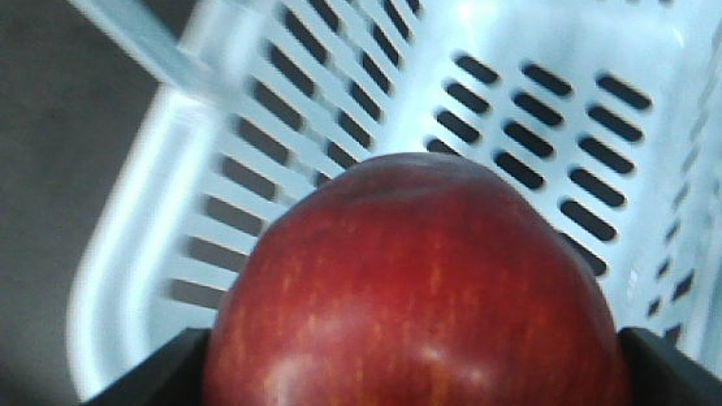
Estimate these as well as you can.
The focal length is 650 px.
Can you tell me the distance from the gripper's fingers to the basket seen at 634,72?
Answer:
roughly 27.0 cm
